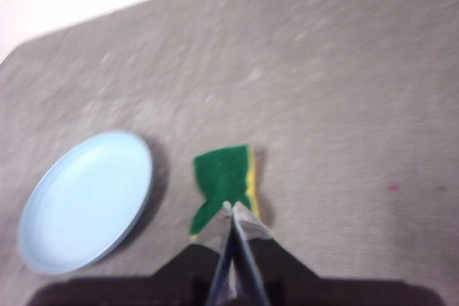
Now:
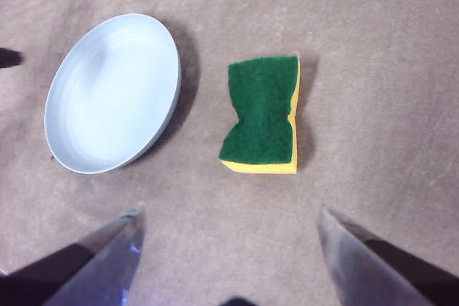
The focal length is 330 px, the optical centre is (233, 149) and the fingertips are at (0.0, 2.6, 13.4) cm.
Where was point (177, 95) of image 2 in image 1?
[150, 190]
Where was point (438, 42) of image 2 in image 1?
[352, 126]
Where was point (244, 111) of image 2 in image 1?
[209, 192]
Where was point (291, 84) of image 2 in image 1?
[246, 165]
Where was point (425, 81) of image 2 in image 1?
[350, 153]
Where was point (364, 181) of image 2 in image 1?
[318, 238]
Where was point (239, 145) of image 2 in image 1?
[207, 219]
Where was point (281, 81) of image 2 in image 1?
[237, 164]
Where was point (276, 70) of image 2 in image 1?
[232, 156]
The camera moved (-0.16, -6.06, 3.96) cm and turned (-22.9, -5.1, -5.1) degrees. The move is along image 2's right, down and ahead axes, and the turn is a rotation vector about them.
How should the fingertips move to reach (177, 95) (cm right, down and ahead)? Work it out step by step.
Match in image 1: (150, 190)
Lens distortion: small
With the camera's turn undone = (150, 190) rotated by (22.9, 5.1, 5.1) degrees = (181, 50)
Shift in y = 50 − 95 = -45 px
Pixels from centre = 50 − 149 = -99 px
Depth = (focal length × move down − pixels from centre × move ahead) ÷ shift = (330 × (-6.06) − (-99) × 3.96) ÷ (-45) = (-1999.8 − (-392.04)) ÷ (-45) = -1607.76 ÷ (-45) = 35.7 cm
Right of the camera = (x − centre x) × depth ÷ focal length = (177 − 233) × 35.7 ÷ 330 = -6.1 cm
Down from the camera = (y − centre y) × depth ÷ focal length = (95 − 149) × 35.7 ÷ 330 = -5.8 cm
Offset = (right, down, depth) − fingertips = (-6.1, -5.8, 35.7) − (0.0, 2.6, 13.4) = (-6.1, -8.4, 22.3) cm
Would the fingertips close on that exact spot? no
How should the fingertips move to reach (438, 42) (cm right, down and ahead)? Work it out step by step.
Match in image 1: (352, 126)
Lens distortion: small
With the camera's turn undone = (352, 126) rotated by (22.9, 5.1, 5.1) degrees = (411, -8)
Shift in y = -8 − 42 = -50 px
Pixels from centre = -8 − 149 = -157 px
Depth = (focal length × move down − pixels from centre × move ahead) ÷ shift = (330 × (-6.06) − (-157) × 3.96) ÷ (-50) = (-1999.8 − (-621.72)) ÷ (-50) = -1378.08 ÷ (-50) = 27.6 cm
Right of the camera ≈ 17.0 cm
Down from the camera ≈ -8.9 cm
Offset = (right, down, depth) − fingertips = (17.0, -8.9, 27.6) − (0.0, 2.6, 13.4) = (17.0, -11.5, 14.2) cm
Would the fingertips close on that exact spot? no
